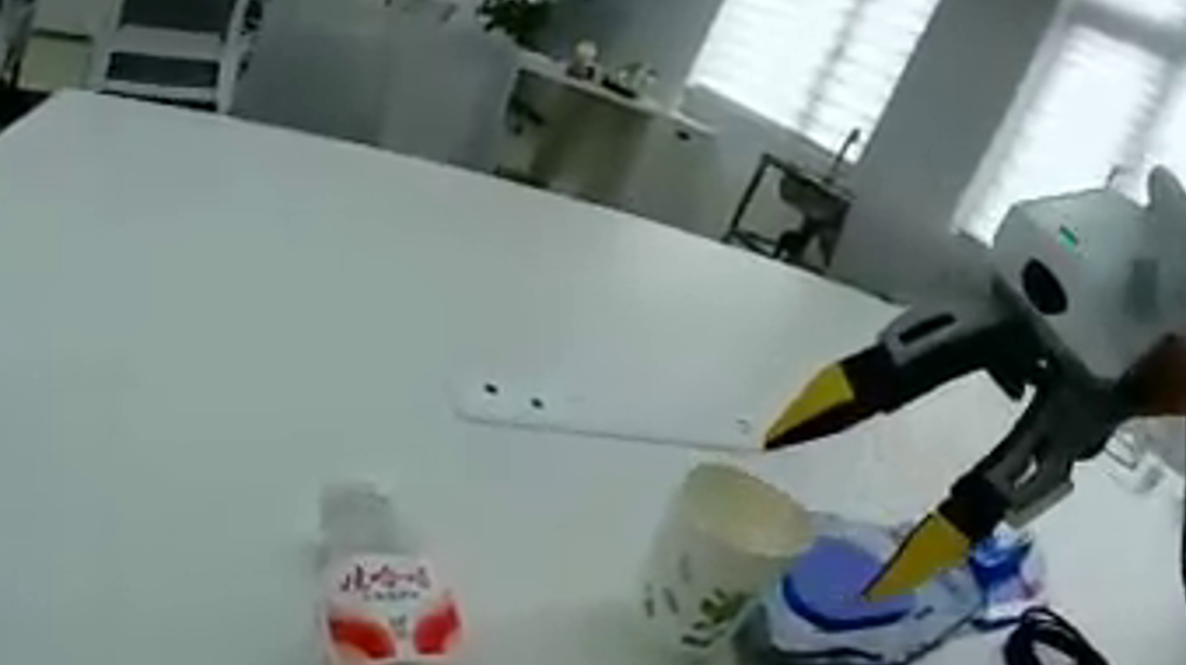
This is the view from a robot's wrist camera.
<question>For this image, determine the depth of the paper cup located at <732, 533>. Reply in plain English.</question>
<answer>It's 320 millimeters away.</answer>
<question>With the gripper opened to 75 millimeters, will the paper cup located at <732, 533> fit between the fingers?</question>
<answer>yes</answer>
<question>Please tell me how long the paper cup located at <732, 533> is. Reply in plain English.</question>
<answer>89 millimeters.</answer>
